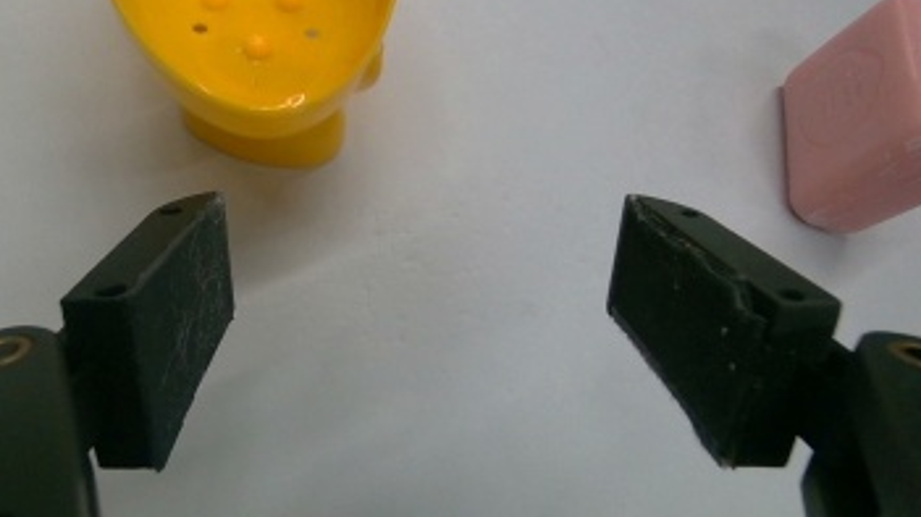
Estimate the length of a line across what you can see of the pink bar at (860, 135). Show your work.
Physical span ≈ 7.9 cm
Opposite edges: (860, 17), (860, 229)
Apparent span = 229 − 17 = 212 px
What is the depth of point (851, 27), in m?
0.211
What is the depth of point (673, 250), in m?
0.089
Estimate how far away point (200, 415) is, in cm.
13.7
